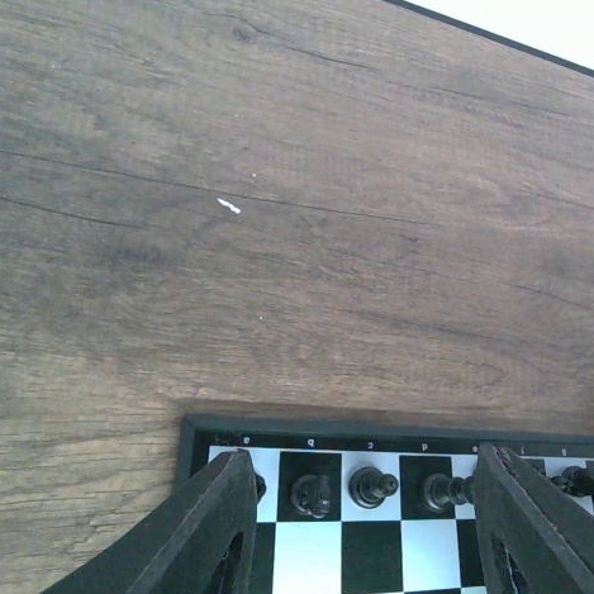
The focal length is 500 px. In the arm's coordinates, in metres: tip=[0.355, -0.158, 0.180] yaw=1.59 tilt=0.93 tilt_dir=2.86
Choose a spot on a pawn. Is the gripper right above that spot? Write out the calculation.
Pawn: at (371, 486)
Spot straight below the gripper: (235, 510)
Offset right in the image ≈ 0.057 m
Offset up in the image ≈ 0.009 m
Image right, in the arm's axes = (cos(yaw), sin(yaw)) = (cos(1.59), sin(1.59)) = (-0.019, 1.000)
Image up, in the arm's axes = (-sin(yaw), cos(yaw)) = (-1.000, -0.019)
Move = offset right × image right + offset up × image up = 0.057 × (-0.019, 1.000) + 0.009 × (-1.000, -0.019) = (-0.010, 0.057) m
Target = tip + move = (0.355, -0.158) + (-0.010, 0.057) = (0.345, -0.101) m
Distance to move = √((-0.010)² + 0.057²) = 0.058 m
Lined up (within 0.02 m)? 0.058 ≥ 0.02, so no
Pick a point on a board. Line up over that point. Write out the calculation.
Board: at (399, 547)
Spot straight below the gripper: (235, 510)
Offset right in the image ≈ 0.079 m
Offset up in the image ≈ -0.018 m
Image right, in the arm's axes = (cos(yaw), sin(yaw)) = (cos(1.59), sin(1.59)) = (-0.019, 1.000)
Image up, in the arm's axes = (-sin(yaw), cos(yaw)) = (-1.000, -0.019)
Move = offset right × image right + offset up × image up = 0.079 × (-0.019, 1.000) + (-0.018) × (-1.000, -0.019) = (0.016, 0.079) m
Target = tip + move = (0.355, -0.158) + (0.016, 0.079) = (0.371, -0.079) m
Distance to move = √(0.016² + 0.079²) = 0.081 m
Already lined up (within 0.02 m)? 0.081 ≥ 0.02, so no
